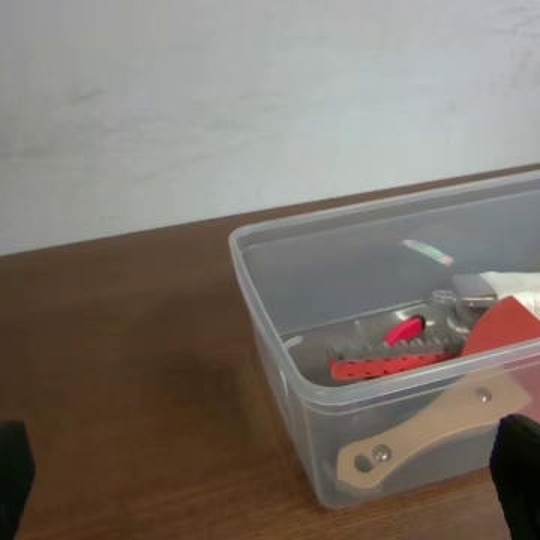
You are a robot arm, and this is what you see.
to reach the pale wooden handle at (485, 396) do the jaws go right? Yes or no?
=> Yes.
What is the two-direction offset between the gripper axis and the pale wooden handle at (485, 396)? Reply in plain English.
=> Aligning the claw with the pale wooden handle at (485, 396) in the tool frame takes 105 millimeters right and 83 millimeters down.
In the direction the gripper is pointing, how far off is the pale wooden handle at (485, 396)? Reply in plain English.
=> Moving straight along its axis, the tool tip reaches the level of the pale wooden handle at (485, 396) after 111 millimeters.
